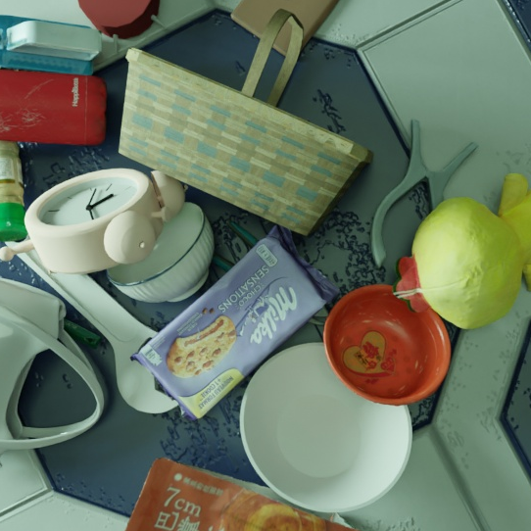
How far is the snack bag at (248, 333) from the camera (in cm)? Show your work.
Edges: (164, 391), (307, 262)
Actual size ≈ 19.6 cm
Size in the image = √((307 - 164)² + (391 - 262)²) = 193 px
Focal length ≈ 900 px
Distance from the camera = focal length · actual size / size in the image = 900 · 19.6 / 193 = 91.4 cm
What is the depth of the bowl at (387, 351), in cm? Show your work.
Edges: (323, 344), (450, 344)
Actual size ≈ 12.8 cm
Size in the image = 450 - 323 = 127 px
Distance from the camera = focal length · actual size / size in the image = 900 · 12.8 / 127 = 90.7 cm
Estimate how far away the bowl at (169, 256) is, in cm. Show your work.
Edges: (120, 291), (205, 216)
Actual size ≈ 11.7 cm
Size in the image = √((205 - 120)² + (291 - 216)²) = 113 px
Distance from the camera = focal length · actual size / size in the image = 900 · 11.7 / 113 = 93.2 cm
